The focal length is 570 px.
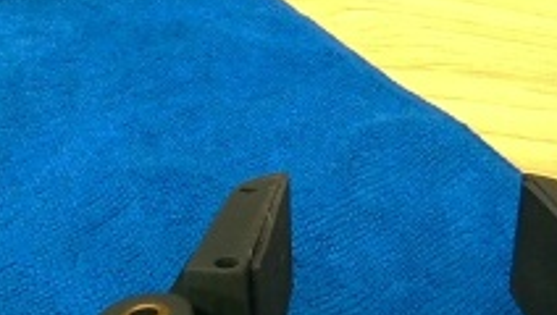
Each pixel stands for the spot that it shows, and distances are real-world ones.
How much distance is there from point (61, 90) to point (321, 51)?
0.300ft

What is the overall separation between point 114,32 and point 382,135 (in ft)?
0.373

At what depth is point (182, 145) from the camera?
0.615ft

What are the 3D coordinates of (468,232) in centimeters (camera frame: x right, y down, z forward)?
(5.4, 2.1, 15.5)

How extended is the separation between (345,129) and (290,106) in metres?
0.022

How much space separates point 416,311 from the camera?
142mm

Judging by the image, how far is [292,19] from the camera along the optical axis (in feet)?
0.750

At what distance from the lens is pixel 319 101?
0.196 metres

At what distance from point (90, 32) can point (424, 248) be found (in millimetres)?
153

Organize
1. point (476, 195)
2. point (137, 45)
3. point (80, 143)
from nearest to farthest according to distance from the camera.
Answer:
point (476, 195) → point (80, 143) → point (137, 45)

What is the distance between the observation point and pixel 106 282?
0.514 ft

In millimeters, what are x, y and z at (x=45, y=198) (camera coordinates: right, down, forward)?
(-67, 12, 177)

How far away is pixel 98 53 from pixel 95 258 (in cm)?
9.1

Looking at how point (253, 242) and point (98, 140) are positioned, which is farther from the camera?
point (98, 140)

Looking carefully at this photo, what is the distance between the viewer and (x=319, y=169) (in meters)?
0.175

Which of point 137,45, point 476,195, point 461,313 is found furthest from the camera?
point 137,45

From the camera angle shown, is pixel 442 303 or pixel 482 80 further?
pixel 482 80

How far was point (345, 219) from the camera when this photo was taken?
16.2cm

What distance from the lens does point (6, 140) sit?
0.638 ft

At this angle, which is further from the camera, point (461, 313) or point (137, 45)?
point (137, 45)

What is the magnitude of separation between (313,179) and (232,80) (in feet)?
0.181

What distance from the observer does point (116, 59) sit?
0.722 feet

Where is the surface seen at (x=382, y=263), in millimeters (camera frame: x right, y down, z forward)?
(28, 29, 152)
